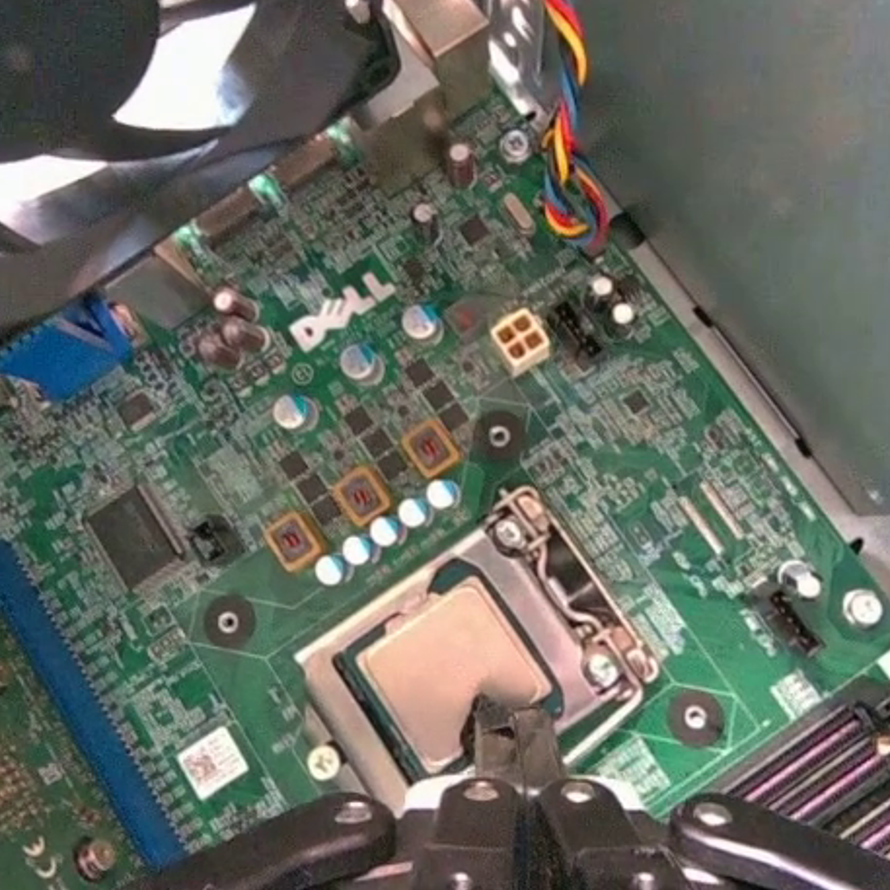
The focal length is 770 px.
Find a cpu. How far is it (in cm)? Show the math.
Position in the image: (439, 668)
Edges: (392, 716), (515, 630)
Apparent size = sqrt((515 - 392)^2 + (716 - 630)^2) = 150 px
True size: about 3.3 cm
Distance from the camera = focal length * true size / apparent size = 770 * 3.3 / 150 = 16.9 cm
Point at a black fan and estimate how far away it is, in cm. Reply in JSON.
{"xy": [22, 98], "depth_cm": 9.5}
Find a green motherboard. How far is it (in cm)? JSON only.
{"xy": [139, 431], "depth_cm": 18.6}
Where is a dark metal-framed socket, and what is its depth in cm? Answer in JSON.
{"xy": [569, 571], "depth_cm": 17.3}
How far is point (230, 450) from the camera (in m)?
0.184
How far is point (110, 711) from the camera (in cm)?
17.7
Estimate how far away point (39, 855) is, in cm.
13.8
